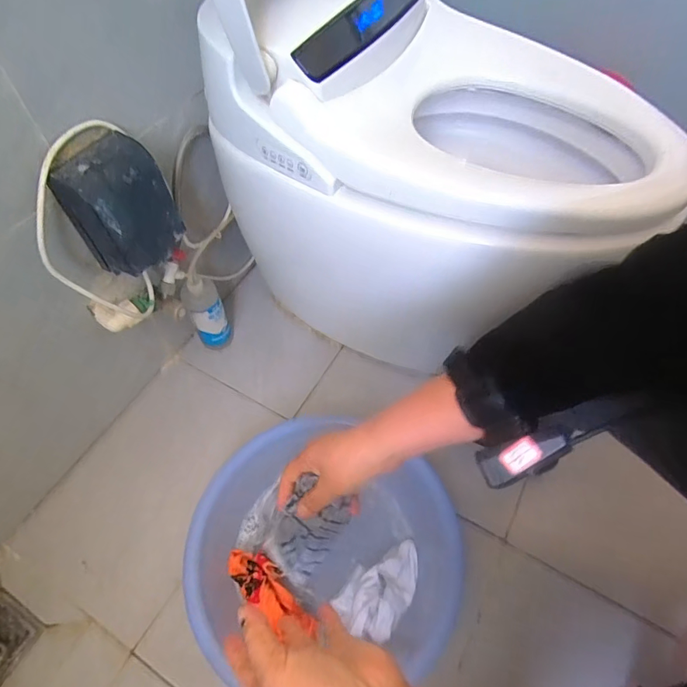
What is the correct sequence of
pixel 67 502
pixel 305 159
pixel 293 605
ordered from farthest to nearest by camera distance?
pixel 67 502
pixel 293 605
pixel 305 159

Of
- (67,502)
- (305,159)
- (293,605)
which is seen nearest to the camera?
(305,159)

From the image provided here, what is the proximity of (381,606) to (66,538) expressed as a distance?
50.0 centimetres

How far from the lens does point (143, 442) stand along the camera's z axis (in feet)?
2.635

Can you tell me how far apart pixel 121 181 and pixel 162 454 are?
1.530ft

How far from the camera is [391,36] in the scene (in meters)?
0.603

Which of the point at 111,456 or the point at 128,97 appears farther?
the point at 111,456

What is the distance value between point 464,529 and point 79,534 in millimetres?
613

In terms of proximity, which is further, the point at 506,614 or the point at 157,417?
the point at 157,417

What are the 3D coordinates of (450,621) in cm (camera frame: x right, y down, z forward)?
(15.7, 40.9, 66.7)

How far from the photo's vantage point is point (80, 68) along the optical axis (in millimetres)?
646

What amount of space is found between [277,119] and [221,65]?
3.50 inches

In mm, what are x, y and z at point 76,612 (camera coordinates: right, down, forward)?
(-391, 394, 664)

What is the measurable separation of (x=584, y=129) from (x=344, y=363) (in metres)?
0.534

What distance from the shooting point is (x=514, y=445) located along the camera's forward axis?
0.357 m

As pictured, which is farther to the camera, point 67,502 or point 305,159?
point 67,502

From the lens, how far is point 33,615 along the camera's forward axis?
2.198 feet

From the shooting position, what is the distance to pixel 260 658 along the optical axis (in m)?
0.276

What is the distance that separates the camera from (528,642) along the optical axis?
0.651 meters

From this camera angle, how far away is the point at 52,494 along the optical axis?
75.5 cm

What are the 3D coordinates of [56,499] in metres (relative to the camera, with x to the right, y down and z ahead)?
(-0.474, 0.258, 0.749)

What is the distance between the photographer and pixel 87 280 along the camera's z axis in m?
0.647

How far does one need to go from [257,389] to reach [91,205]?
431 mm
